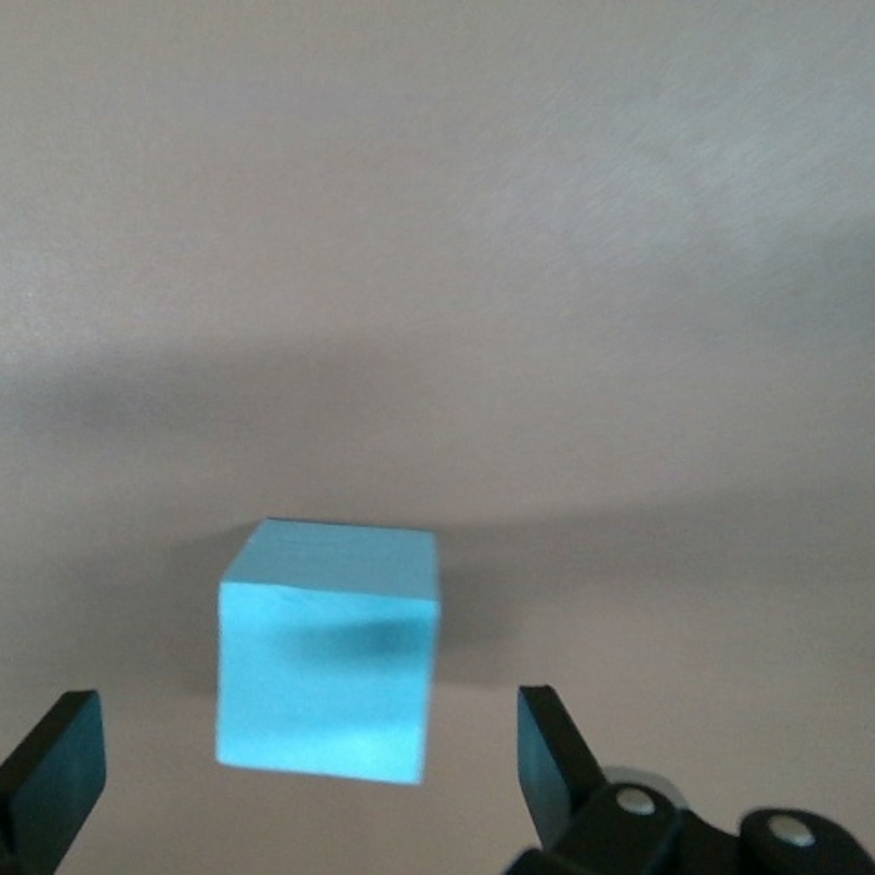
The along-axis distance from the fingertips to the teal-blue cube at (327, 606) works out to 0.036 metres.
